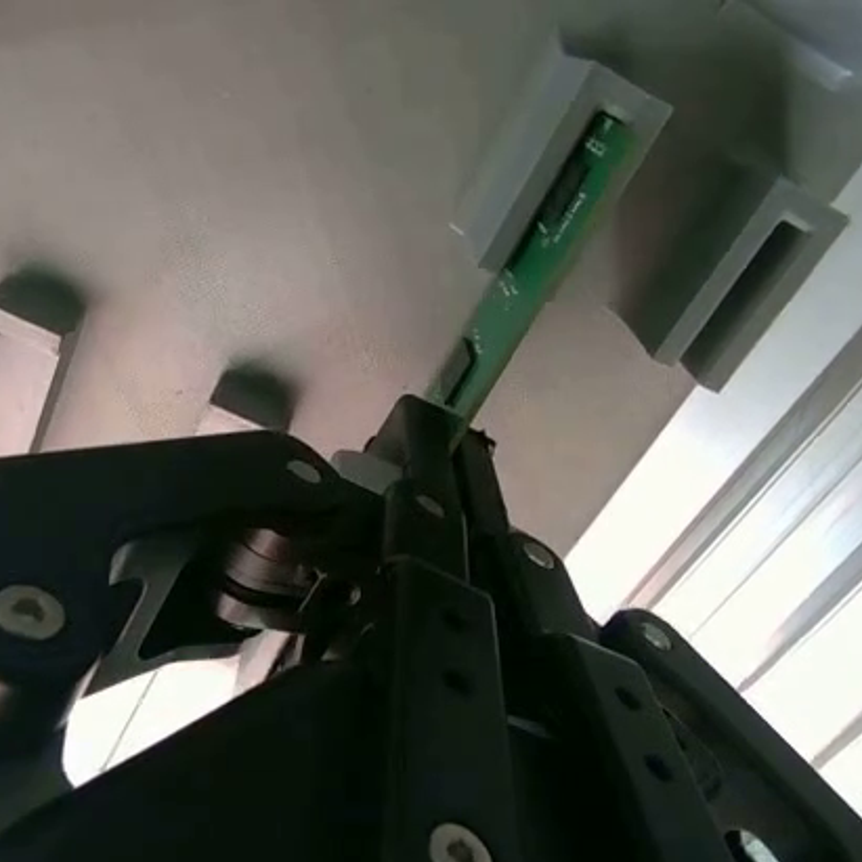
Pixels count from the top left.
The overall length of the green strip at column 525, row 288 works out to 0.06 m.
